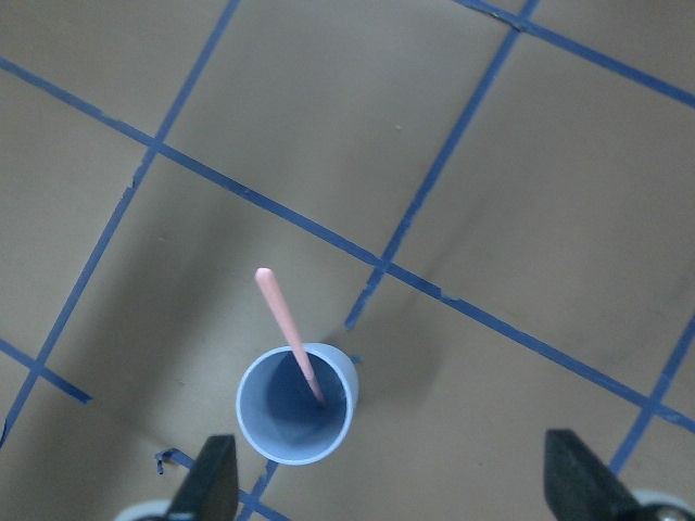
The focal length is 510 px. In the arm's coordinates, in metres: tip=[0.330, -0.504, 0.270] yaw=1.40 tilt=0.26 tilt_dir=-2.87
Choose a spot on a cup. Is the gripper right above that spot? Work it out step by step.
Cup: pixel (283, 422)
Spot straight below the gripper: (403, 367)
Offset right in the picture ≈ -0.092 m
Offset up in the picture ≈ -0.036 m
Picture right, in the arm's axes = (cos(yaw), sin(yaw)) = (cos(1.40), sin(1.40)) = (0.170, 0.985)
Picture up, in the arm's axes = (-sin(yaw), cos(yaw)) = (-0.985, 0.170)
Move = offset right × picture right + offset up × picture up = -0.092 × (0.170, 0.985) + (-0.036) × (-0.985, 0.170) = (0.020, -0.097) m
New position = tip + move = (0.330, -0.504) + (0.020, -0.097) = (0.350, -0.601) m
Length of the move = √(0.020² + (-0.097)²) = 0.099 m
Lined up (within 0.02 m)? 0.099 ≥ 0.02, so no
